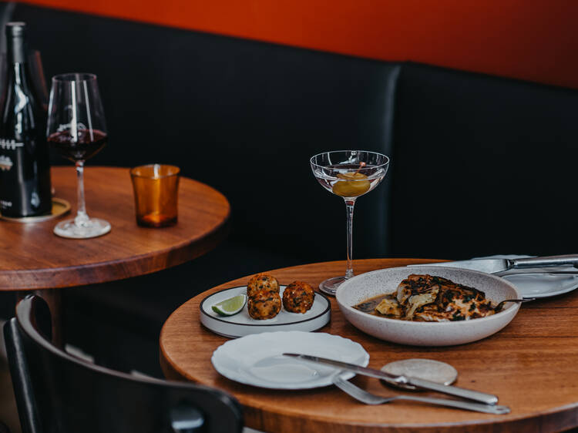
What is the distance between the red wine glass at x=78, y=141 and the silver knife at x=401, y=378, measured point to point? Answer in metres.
Roughly 0.728 metres in a straight line.
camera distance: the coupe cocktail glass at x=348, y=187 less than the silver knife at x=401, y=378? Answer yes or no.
No.
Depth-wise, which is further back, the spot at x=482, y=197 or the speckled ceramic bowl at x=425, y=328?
The spot at x=482, y=197 is further.
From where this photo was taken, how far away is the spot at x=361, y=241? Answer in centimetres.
I'd say 220.2 centimetres.
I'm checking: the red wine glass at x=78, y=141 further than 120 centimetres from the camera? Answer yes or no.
Yes.
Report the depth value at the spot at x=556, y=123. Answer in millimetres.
It's roughly 1866 millimetres from the lens.
